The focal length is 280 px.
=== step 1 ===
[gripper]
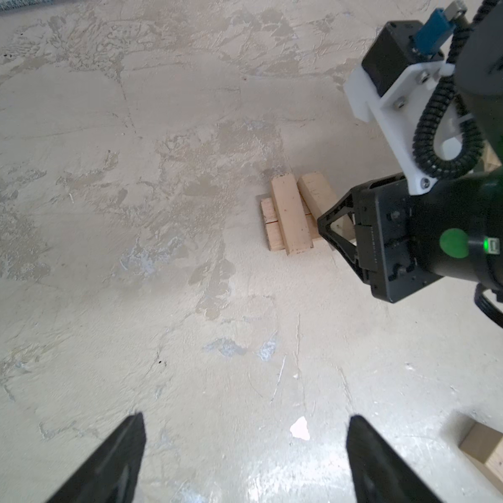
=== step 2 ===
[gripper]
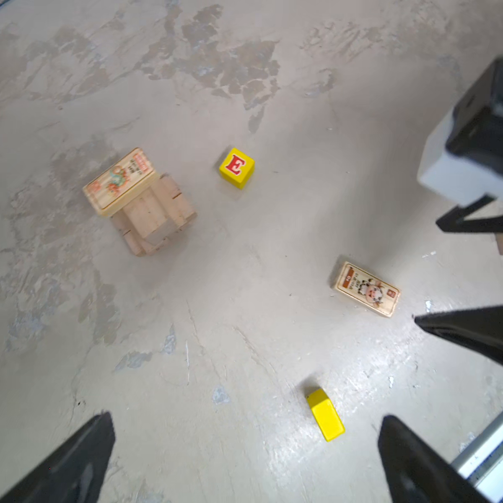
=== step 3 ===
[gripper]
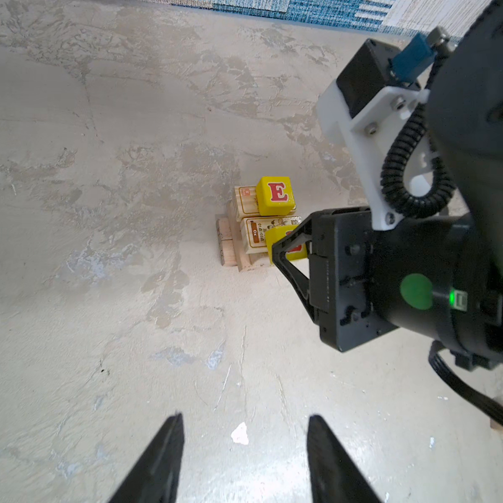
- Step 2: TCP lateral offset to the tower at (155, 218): 8 centimetres left
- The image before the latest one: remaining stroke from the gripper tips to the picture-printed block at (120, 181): 18 centimetres
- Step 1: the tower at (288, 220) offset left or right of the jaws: 4 centimetres right
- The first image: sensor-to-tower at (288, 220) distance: 27 centimetres
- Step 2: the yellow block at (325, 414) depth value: 25 centimetres
